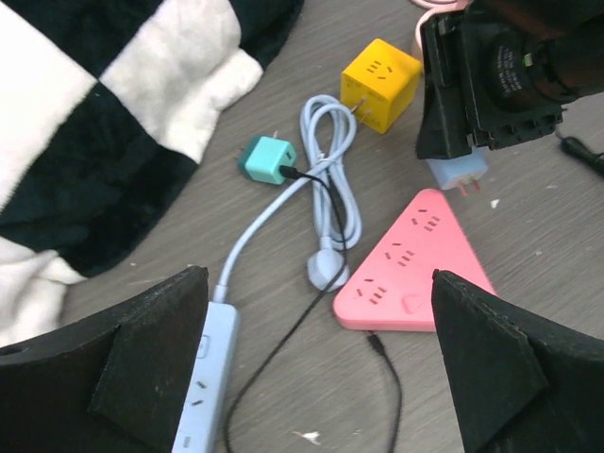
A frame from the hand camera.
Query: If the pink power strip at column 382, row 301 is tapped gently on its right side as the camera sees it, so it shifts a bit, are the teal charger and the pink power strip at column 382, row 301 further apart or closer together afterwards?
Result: closer together
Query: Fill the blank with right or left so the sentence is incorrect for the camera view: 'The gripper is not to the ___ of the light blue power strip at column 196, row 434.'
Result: right
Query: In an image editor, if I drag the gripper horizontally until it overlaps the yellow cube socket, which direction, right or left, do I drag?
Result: right
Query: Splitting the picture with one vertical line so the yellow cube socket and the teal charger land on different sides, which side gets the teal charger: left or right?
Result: left
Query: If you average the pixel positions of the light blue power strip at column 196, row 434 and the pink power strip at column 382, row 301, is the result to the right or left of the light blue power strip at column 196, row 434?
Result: right
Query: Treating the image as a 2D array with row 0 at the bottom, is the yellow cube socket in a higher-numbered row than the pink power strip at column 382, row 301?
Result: yes
